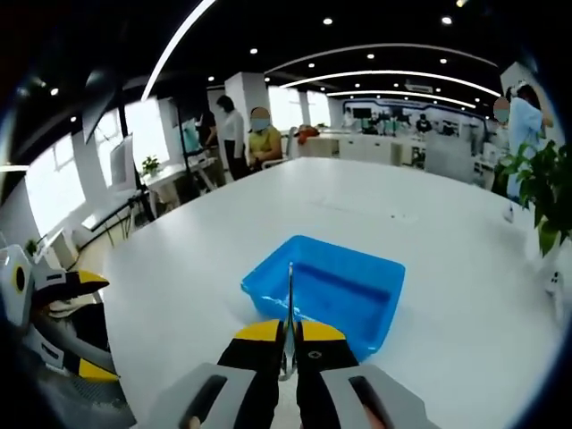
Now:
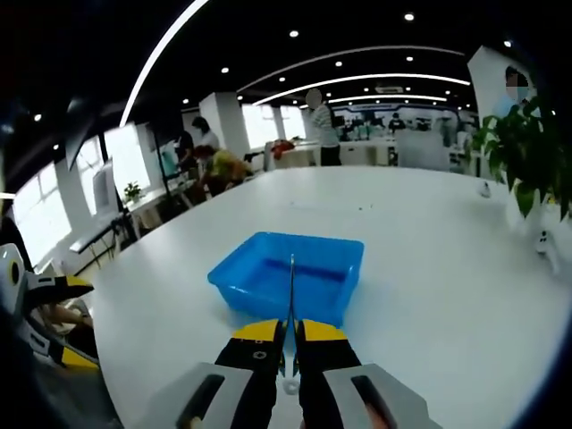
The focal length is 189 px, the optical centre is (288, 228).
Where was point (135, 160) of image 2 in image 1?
[155, 134]
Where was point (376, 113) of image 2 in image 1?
[404, 110]
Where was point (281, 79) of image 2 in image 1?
[311, 65]
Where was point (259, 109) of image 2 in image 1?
[286, 92]
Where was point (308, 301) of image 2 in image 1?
[341, 316]
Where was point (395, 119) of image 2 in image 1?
[423, 120]
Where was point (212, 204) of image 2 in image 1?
[233, 188]
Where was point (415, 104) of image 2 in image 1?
[443, 106]
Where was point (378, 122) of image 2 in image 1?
[405, 119]
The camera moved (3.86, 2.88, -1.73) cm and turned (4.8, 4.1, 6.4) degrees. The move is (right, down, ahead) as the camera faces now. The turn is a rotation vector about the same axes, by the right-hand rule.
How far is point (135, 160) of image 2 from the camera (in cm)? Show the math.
Match in image 1: (155, 134)
Lens distortion: too large to triangulate
Depth ~ 300.0 cm
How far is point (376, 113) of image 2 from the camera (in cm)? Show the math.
Match in image 1: (404, 110)
Lens distortion: too large to triangulate
Depth ~ 424.4 cm
